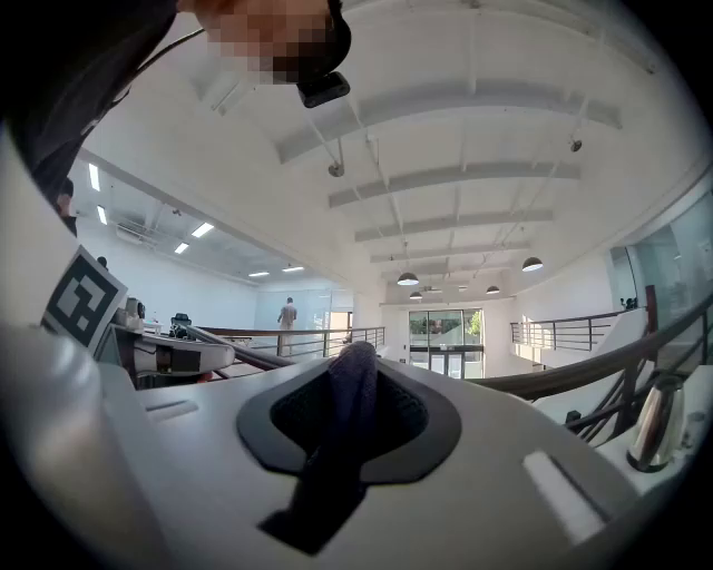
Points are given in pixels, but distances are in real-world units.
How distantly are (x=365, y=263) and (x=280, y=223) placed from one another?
3.481m

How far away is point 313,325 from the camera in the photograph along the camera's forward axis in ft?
18.801

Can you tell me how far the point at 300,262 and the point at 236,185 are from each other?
146.8cm

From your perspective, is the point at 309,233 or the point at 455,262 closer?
the point at 309,233

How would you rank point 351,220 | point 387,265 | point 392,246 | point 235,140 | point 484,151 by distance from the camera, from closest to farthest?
point 235,140, point 484,151, point 351,220, point 392,246, point 387,265

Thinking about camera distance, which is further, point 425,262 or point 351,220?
point 425,262

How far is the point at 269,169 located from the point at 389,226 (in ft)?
10.026

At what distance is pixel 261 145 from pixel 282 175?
54.3 centimetres

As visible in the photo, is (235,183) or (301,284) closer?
(235,183)

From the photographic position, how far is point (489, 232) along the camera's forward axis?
12.089 ft

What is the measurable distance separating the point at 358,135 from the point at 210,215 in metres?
1.932

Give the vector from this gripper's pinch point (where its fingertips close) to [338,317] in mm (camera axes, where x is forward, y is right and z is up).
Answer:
(5496, -603, -1219)

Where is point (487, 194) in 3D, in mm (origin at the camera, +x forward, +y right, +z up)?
(2700, 2671, 1754)

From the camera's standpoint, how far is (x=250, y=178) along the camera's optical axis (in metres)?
1.742

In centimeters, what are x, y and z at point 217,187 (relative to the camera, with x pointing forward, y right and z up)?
(138.8, -150.3, 101.0)

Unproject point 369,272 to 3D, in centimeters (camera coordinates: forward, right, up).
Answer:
(576.1, 45.2, 28.0)

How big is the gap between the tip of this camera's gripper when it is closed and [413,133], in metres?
2.859

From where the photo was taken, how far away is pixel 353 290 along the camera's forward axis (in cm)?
474.3

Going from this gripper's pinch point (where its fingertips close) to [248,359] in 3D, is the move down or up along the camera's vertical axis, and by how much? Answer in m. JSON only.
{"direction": "down", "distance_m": 0.326}

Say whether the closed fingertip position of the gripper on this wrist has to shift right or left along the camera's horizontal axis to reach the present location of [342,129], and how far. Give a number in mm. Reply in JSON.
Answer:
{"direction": "left", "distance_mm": 160}

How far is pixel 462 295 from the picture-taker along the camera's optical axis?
234.49 inches

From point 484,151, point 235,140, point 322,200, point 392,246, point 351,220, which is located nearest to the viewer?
point 235,140

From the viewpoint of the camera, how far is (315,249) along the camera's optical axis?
3.096 m

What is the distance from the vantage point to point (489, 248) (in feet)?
13.598

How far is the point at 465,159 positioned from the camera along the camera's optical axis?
2.038 meters

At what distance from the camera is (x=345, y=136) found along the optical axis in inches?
67.60

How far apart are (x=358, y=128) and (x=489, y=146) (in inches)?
80.01
